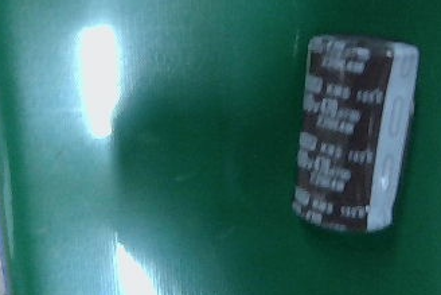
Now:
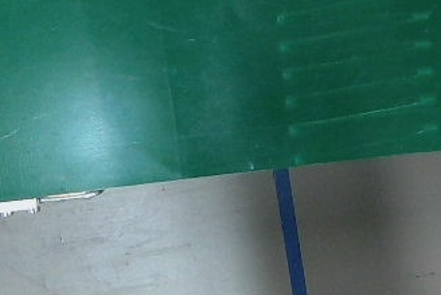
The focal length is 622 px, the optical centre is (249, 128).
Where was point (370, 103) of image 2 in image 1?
out of view
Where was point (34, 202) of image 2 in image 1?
out of view
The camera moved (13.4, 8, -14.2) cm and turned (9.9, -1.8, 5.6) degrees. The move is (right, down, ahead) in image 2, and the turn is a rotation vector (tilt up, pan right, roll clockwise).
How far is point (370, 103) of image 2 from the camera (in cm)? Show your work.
Same point in image 1: out of view, so can't triangulate
Depth ≈ 34.6 cm
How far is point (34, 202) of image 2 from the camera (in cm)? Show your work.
Same point in image 1: out of view, so can't triangulate
Depth ≈ 34.2 cm
